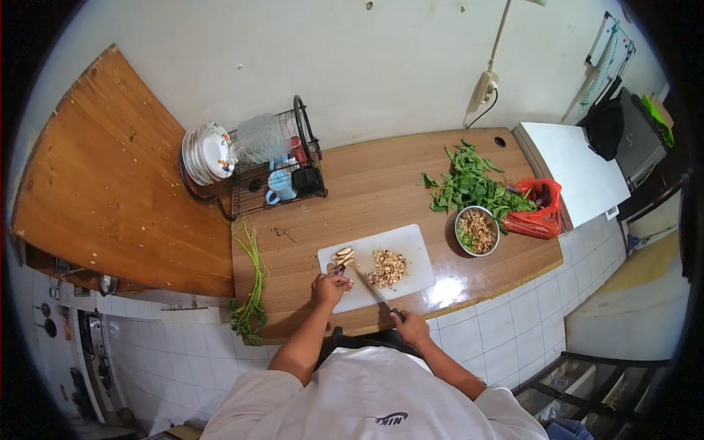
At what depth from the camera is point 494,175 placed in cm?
80.3

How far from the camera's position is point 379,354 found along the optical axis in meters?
0.45

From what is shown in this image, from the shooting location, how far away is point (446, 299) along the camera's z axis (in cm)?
69.4

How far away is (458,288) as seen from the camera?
70.0cm

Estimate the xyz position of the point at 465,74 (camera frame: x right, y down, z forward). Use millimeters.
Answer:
(445, -591, 652)

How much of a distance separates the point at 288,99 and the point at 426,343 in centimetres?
86.2

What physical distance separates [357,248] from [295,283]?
0.823 ft

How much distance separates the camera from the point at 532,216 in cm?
65.0

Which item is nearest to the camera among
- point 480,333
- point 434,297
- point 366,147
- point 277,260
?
point 434,297

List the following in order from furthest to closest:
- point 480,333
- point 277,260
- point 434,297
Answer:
point 480,333, point 277,260, point 434,297

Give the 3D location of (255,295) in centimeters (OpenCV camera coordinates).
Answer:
(-34.7, 25.4, 73.9)

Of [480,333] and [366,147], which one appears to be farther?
[480,333]

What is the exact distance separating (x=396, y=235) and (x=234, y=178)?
746mm

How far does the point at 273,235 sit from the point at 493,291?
848 millimetres

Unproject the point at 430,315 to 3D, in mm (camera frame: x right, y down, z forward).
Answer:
(264, 302, 682)

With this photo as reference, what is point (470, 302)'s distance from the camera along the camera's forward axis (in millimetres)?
687

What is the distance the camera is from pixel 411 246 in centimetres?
76.1

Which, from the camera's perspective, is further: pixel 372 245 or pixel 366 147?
pixel 366 147

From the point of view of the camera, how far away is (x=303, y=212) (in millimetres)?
838

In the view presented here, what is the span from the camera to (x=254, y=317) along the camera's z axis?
2.352ft

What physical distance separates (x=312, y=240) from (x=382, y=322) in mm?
375

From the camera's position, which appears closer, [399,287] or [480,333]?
[399,287]

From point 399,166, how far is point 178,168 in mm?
794
